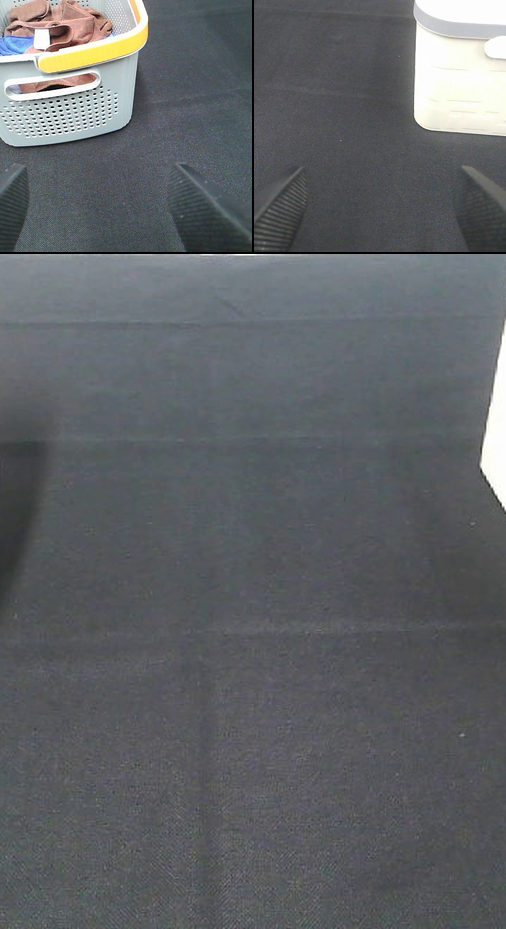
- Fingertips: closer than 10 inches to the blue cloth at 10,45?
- no
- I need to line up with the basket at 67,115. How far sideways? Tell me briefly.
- The off-center distance of the basket at 67,115 from the gripper centerline is 1.6 inches left.
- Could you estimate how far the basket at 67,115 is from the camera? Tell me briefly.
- Looking through the camera, the basket at 67,115 is about 15.1 inches away.
